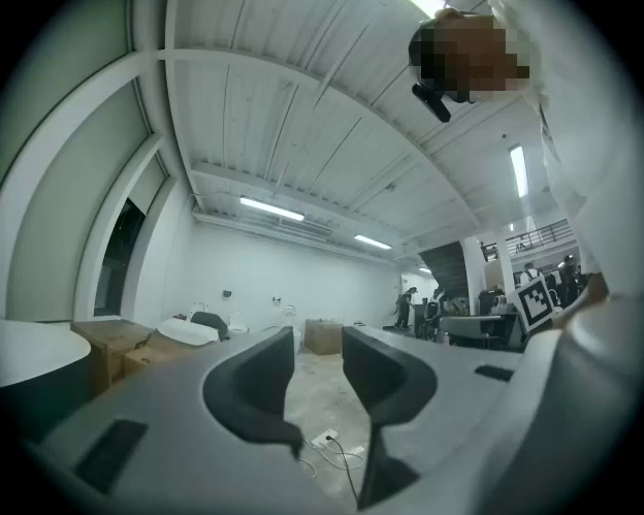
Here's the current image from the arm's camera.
[request] How far from the camera would you say the surface at (460,293) is?
[reply] 4.41m
[request] The surface at (378,166) is further than the surface at (323,139) by how much?
[reply] 0.33m
[request] distance camera the surface at (411,153)
[reply] 1.44m
[request] Which of these is closer to the viewer: the surface at (277,238) or the surface at (181,302)?
[reply] The surface at (181,302)
[request] In this picture, how far from the camera is the surface at (254,148)?
[reply] 1.71m
[request] how far is the surface at (378,166) from the surface at (460,293) in real life
[reply] 5.52m
